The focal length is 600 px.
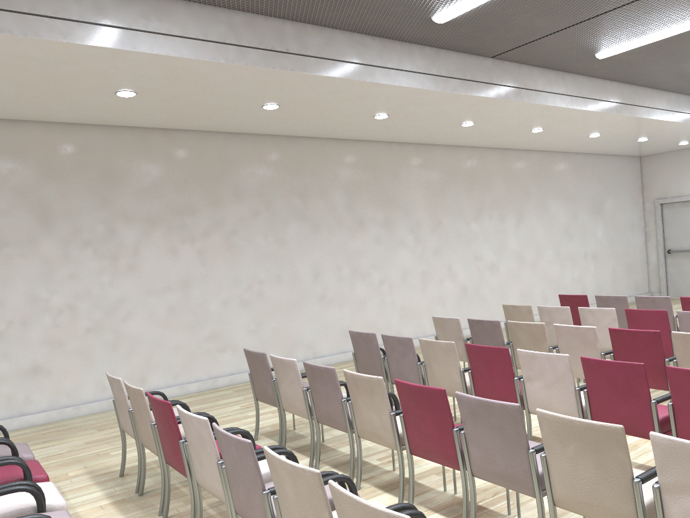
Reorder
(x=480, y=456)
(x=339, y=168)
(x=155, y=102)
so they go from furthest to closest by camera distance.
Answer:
(x=339, y=168)
(x=155, y=102)
(x=480, y=456)

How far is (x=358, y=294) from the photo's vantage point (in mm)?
9606

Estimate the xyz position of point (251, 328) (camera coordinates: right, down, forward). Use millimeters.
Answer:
(-1336, 984, 8495)

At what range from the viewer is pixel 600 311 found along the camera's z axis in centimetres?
662

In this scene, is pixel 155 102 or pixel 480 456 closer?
pixel 480 456

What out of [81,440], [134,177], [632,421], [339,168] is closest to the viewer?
[632,421]

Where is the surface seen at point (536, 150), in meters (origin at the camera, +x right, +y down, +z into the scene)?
(3.95, -2.25, 12.37)

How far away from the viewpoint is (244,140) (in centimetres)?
853

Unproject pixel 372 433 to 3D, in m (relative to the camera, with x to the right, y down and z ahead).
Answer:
(0.19, 1.20, 4.12)

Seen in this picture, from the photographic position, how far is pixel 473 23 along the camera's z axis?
627cm

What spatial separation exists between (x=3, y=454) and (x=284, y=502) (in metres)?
2.62

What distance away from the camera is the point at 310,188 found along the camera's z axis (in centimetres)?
915

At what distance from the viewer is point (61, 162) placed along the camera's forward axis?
7.13 m

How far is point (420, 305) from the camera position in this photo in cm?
1037

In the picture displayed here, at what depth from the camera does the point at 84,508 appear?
4360mm

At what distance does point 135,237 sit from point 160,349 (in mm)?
1477

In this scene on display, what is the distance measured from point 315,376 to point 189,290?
3909 mm

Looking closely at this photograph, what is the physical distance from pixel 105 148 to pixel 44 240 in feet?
4.40

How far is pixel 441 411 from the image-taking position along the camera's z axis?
3527 millimetres

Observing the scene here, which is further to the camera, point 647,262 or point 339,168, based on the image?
point 647,262

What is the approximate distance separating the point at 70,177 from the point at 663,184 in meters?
13.1

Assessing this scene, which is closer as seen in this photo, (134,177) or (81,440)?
(81,440)

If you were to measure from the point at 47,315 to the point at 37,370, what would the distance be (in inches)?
24.9
